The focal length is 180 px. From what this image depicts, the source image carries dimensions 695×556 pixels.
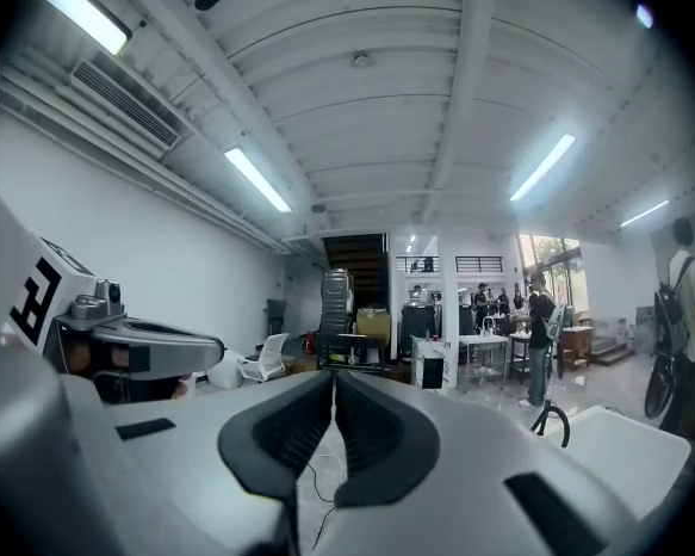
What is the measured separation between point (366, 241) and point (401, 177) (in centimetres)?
173.4

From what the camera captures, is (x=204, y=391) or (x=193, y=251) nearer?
(x=204, y=391)

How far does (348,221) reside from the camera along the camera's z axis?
11.169 feet

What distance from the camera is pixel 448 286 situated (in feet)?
8.87

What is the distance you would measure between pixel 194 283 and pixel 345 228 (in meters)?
2.83

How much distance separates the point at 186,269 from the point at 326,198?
2.29m

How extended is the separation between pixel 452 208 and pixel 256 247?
12.946 ft

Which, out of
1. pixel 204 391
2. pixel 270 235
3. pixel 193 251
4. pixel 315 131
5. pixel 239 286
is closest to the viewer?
pixel 315 131

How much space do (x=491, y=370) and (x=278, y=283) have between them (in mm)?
4839

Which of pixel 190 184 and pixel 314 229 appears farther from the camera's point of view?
pixel 314 229

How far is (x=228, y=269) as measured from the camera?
291.1cm

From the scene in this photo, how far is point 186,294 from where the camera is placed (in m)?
2.08

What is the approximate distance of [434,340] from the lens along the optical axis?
8.122 ft

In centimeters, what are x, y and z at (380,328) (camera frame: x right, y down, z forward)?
(54.8, 82.3, 286.1)

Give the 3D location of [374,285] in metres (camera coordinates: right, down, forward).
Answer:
(0.696, 0.195, 4.558)

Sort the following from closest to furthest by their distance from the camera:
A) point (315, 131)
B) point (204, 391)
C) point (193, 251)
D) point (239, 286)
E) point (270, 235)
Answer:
point (315, 131)
point (204, 391)
point (193, 251)
point (239, 286)
point (270, 235)

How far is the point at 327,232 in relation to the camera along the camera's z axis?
3.32 metres

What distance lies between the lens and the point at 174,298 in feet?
6.19

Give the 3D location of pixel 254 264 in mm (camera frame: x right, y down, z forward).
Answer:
(-2002, -307, 3621)

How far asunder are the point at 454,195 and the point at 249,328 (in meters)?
4.42

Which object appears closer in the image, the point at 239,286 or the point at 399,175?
the point at 399,175

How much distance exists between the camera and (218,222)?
2508mm

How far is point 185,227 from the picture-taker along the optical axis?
6.788 feet
